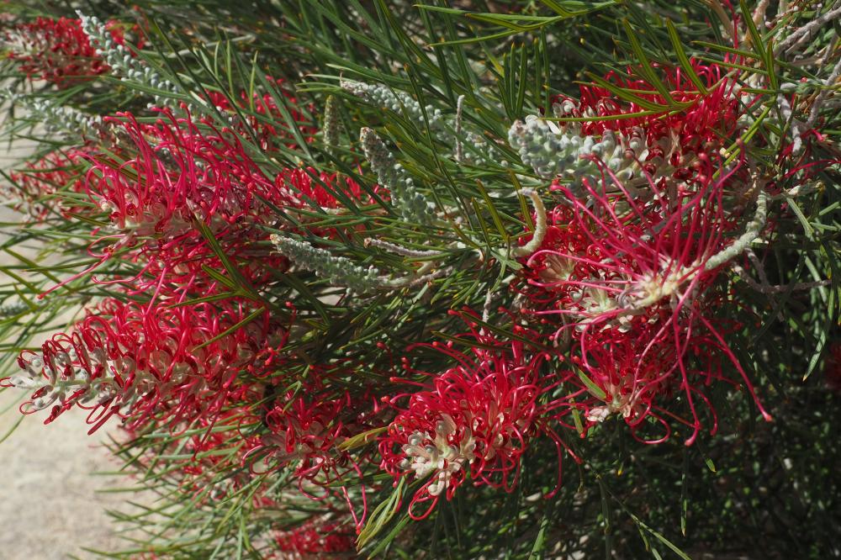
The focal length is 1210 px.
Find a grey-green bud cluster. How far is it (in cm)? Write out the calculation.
Position in the image: (432, 115)
Endpoints: (343, 80), (493, 157)
Span in pixels = √((493 - 343)² + (157 - 80)²) = 169 px
Real span ≈ 9.5 cm
Depth = focal length · real span / span in pixels = 1210 · 9.5 / 169 = 68.0 cm
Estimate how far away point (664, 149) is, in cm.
61.4
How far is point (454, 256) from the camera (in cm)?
69.4
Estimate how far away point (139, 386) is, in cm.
63.7
